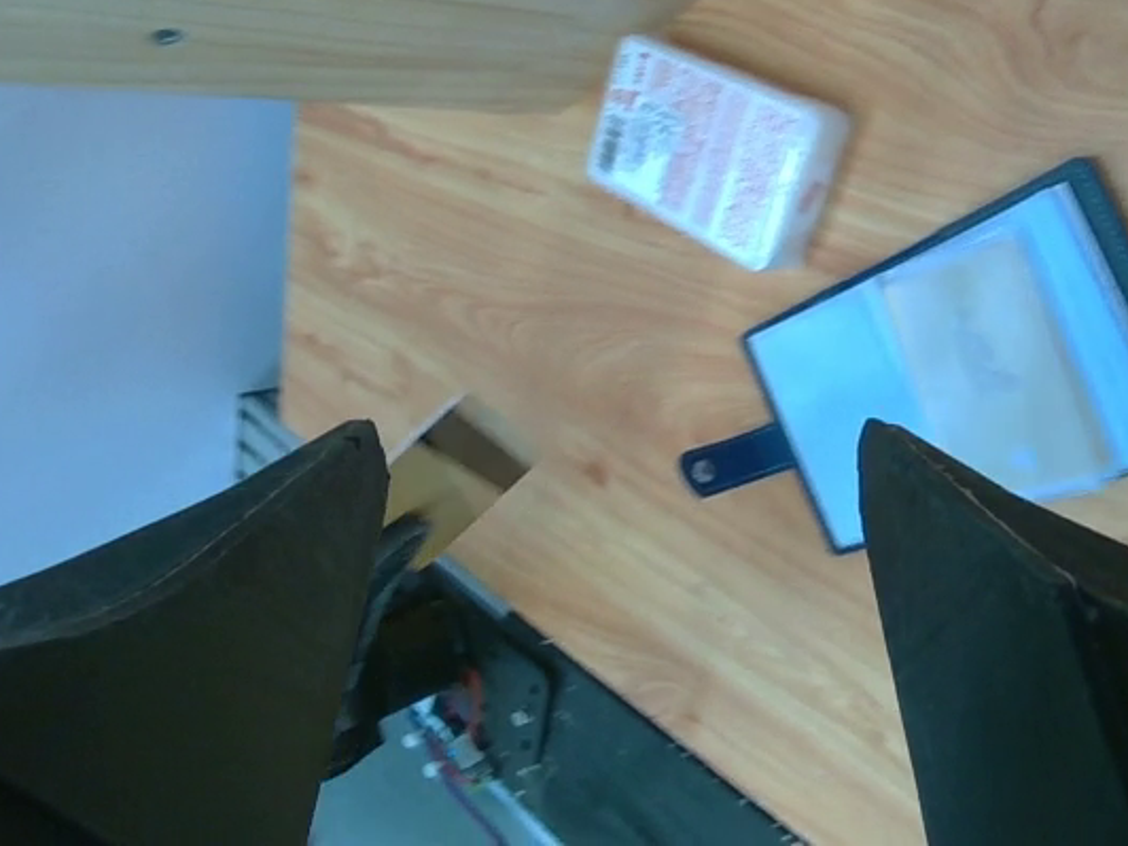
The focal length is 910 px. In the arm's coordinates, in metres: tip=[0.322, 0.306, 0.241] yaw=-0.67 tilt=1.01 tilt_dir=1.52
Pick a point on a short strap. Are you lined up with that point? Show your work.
Short strap: at (732, 459)
Spot straight below the gripper: (1045, 325)
Offset right in the image ≈ -0.134 m
Offset up in the image ≈ -0.071 m
Image right, in the arm's axes = (cos(yaw), sin(yaw)) = (cos(-0.67), sin(-0.67)) = (0.784, -0.621)
Image up, in the arm's axes = (-sin(yaw), cos(yaw)) = (0.621, 0.784)
Move = offset right × image right + offset up × image up = -0.134 × (0.784, -0.621) + (-0.071) × (0.621, 0.784) = (-0.149, 0.028) m
Goal = tip + move = (0.322, 0.306) + (-0.149, 0.028) = (0.173, 0.334) m
Length of the move = √((-0.149)² + 0.028²) = 0.152 m
Lined up (within 0.02 m)? 0.152 ≥ 0.02, so no
